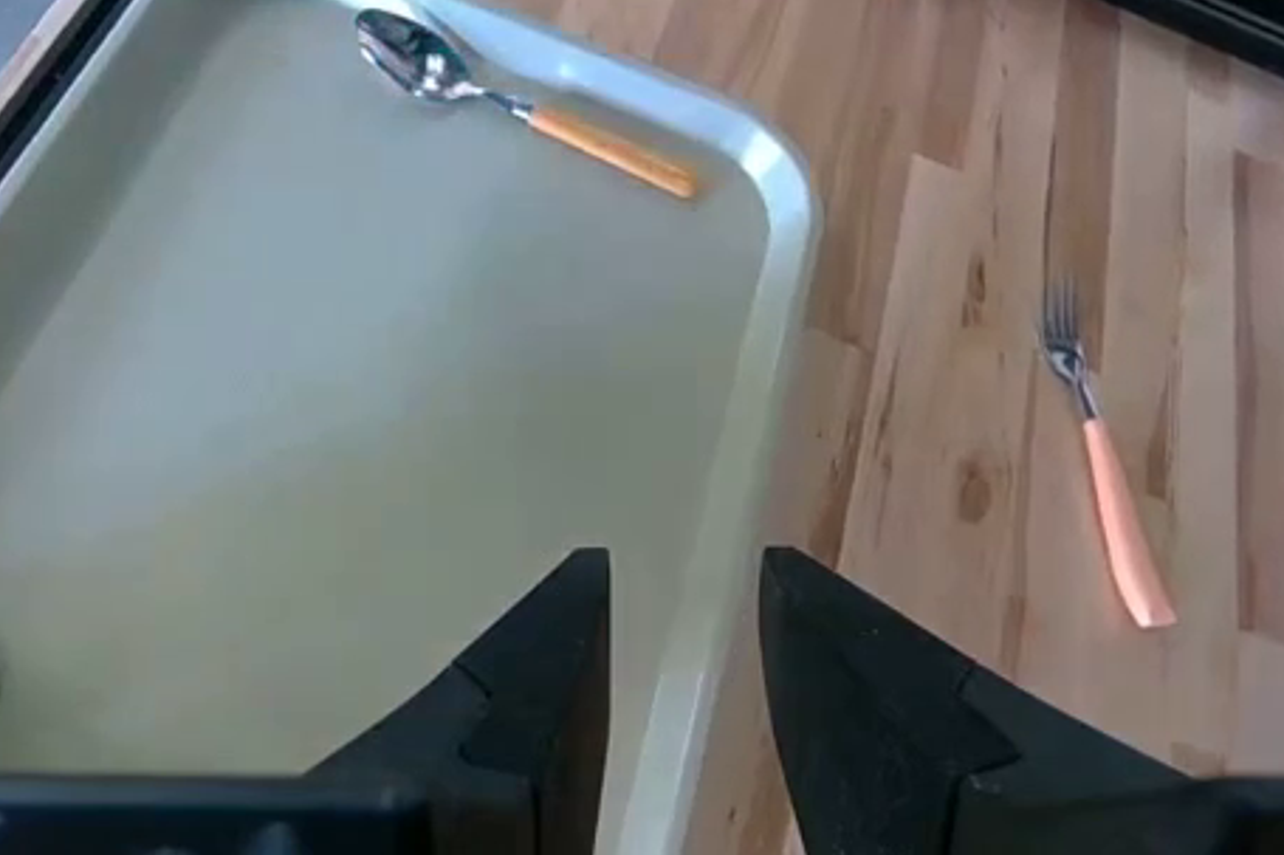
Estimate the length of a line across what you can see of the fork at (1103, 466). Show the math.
Actual size ≈ 19.6 cm
Endpoints: (1050, 290), (1152, 628)
Size in the image = √((1152 − 1050)² + (628 − 290)²) = 353 px
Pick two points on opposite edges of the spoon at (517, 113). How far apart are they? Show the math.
Actual size ≈ 16.8 cm
Endpoints: (355, 26), (651, 185)
Size in the image = √((651 − 355)² + (185 − 26)²) = 336 px
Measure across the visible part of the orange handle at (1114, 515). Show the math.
Actual size ≈ 10.9 cm
Endpoints: (1083, 428), (1155, 627)
Size in the image = √((1155 − 1083)² + (627 − 428)²) = 212 px
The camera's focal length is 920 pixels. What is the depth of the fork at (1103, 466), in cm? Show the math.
Distance = focal length × actual size ÷ size in the image = 920 × 19.6 ÷ 353 = 51.1 cm
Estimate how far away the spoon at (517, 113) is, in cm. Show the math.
Distance = focal length × actual size ÷ size in the image = 920 × 16.8 ÷ 336 = 46.0 cm
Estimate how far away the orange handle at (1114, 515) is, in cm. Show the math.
Distance = focal length × actual size ÷ size in the image = 920 × 10.9 ÷ 212 = 47.3 cm
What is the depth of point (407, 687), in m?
0.368
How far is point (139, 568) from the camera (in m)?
0.361
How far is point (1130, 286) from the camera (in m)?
0.548
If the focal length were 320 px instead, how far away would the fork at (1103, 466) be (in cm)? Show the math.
Distance = focal length × actual size ÷ size in the image = 320 × 19.6 ÷ 353 = 17.8 cm
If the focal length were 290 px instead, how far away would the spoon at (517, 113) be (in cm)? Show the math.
Distance = focal length × actual size ÷ size in the image = 290 × 16.8 ÷ 336 = 14.5 cm
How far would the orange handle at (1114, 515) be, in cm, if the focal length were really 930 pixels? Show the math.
Distance = focal length × actual size ÷ size in the image = 930 × 10.9 ÷ 212 = 47.8 cm
